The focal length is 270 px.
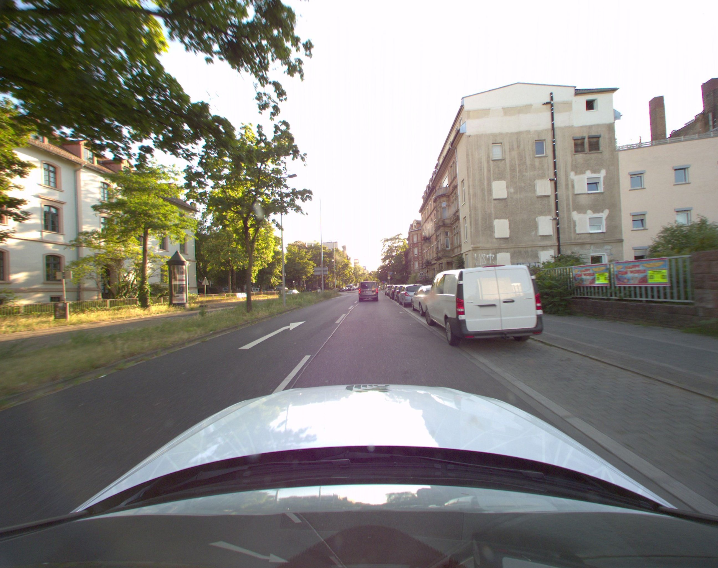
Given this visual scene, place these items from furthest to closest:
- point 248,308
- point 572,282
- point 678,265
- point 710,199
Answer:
point 710,199
point 248,308
point 572,282
point 678,265

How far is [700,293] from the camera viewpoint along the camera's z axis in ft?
19.1

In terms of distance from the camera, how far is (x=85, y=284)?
24566mm

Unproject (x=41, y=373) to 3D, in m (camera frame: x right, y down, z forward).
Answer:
(-5.07, 1.41, 4.23)

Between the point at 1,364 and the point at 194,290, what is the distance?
39331mm

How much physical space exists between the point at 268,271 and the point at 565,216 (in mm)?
45819

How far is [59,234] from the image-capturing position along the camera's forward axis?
23119 millimetres

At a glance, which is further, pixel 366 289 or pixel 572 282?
pixel 366 289

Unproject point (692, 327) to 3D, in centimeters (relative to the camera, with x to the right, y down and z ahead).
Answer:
(731, 98, 597)

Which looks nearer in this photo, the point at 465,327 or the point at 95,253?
the point at 465,327

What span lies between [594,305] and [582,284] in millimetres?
961

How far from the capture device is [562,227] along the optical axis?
81.5 ft

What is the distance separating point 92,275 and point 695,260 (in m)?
37.9

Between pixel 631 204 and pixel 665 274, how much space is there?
25169mm

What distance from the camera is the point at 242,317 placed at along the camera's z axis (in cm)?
1155

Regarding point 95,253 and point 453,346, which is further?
point 95,253

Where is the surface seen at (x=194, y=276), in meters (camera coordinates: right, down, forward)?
(-25.09, -0.87, 39.71)

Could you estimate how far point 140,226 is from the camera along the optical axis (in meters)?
18.2

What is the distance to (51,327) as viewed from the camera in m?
14.4

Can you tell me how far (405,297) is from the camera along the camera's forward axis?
1750 centimetres

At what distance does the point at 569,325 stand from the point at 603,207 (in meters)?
24.6

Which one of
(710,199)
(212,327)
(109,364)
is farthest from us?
(710,199)

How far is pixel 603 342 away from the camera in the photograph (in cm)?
571
